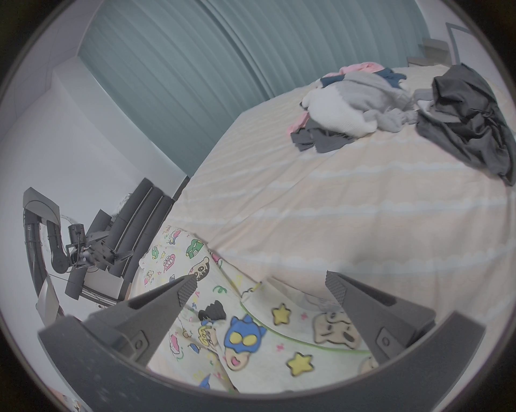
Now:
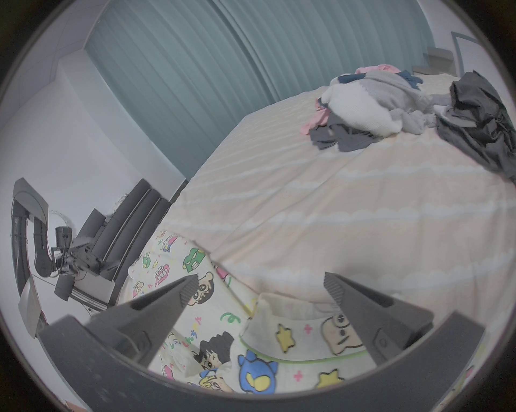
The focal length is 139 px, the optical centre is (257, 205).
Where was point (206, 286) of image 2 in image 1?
[204, 268]
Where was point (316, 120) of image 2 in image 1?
[299, 122]
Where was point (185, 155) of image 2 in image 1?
[184, 153]
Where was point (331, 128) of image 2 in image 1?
[309, 131]
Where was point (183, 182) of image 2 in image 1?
[184, 178]
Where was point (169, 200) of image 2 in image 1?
[172, 197]
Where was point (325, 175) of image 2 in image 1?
[300, 176]
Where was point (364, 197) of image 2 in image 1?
[329, 194]
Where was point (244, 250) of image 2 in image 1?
[233, 240]
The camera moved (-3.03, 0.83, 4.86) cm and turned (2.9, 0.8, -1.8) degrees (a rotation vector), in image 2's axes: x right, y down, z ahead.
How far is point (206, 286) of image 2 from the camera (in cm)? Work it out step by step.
Match in image 1: (204, 268)
Lens distortion: too large to triangulate
Depth by eye ~ 15.2 cm
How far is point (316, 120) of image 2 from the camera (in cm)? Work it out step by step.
Match in image 1: (299, 122)
Lens distortion: too large to triangulate
Depth by eye ~ 30.2 cm
